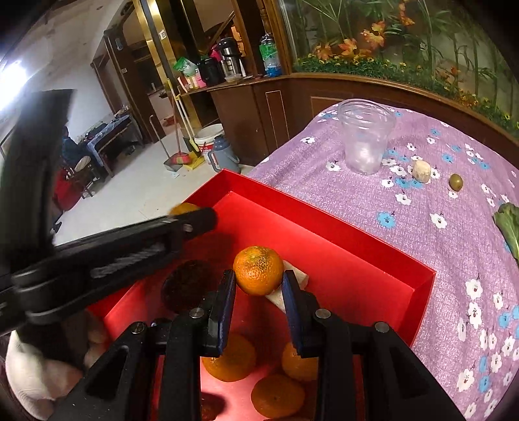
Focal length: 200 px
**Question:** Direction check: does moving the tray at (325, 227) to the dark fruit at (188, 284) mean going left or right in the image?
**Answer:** left

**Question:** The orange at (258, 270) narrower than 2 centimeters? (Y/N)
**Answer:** N

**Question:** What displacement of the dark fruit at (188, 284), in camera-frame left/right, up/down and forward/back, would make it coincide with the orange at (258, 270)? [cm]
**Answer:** right by 5.6 centimeters, up by 2.3 centimeters, back by 3.9 centimeters

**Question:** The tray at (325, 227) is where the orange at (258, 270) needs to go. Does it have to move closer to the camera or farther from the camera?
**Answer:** farther

